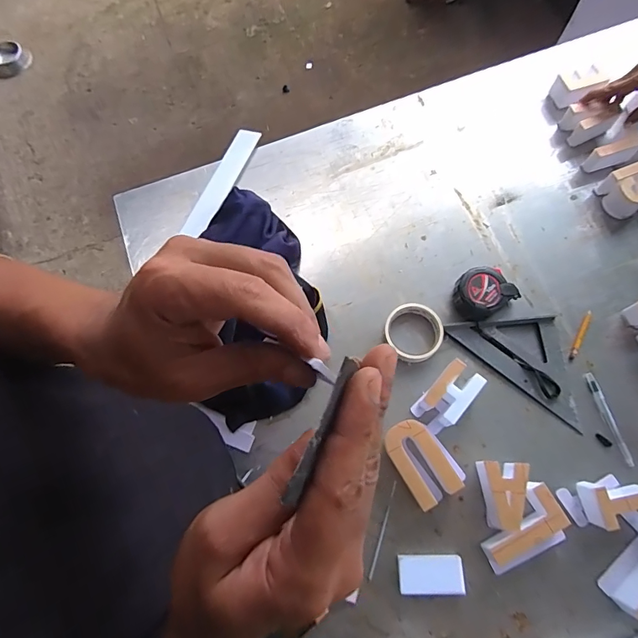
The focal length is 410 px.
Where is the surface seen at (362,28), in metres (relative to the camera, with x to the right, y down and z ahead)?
(0.216, -1.447, 2.060)

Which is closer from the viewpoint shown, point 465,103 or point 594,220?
point 594,220

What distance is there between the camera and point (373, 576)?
0.561 m

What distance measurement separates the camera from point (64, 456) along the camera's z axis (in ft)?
0.868

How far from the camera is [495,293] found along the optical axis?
65.4 cm

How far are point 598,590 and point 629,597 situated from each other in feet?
0.114

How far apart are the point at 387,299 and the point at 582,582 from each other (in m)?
0.475

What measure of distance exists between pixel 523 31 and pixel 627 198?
5.573 ft

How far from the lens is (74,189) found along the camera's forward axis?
1890 millimetres

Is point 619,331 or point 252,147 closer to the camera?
point 619,331

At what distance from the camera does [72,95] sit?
204.5cm

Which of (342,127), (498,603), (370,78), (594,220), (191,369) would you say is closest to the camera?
(191,369)

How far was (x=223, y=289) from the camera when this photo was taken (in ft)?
0.556

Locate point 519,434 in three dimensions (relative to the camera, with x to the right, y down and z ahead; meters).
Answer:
(0.300, 0.172, 0.619)

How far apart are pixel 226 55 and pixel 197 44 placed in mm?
190

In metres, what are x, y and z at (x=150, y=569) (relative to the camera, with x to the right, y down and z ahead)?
(-0.114, 0.169, 0.279)

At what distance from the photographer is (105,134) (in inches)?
76.88

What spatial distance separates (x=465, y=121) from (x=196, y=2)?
2.151 metres

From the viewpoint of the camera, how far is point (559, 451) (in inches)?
23.92

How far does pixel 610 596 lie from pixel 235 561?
2.040 ft

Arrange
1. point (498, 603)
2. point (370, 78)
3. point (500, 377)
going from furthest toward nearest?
1. point (370, 78)
2. point (500, 377)
3. point (498, 603)

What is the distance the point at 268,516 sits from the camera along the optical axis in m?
0.168

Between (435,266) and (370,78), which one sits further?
(370,78)
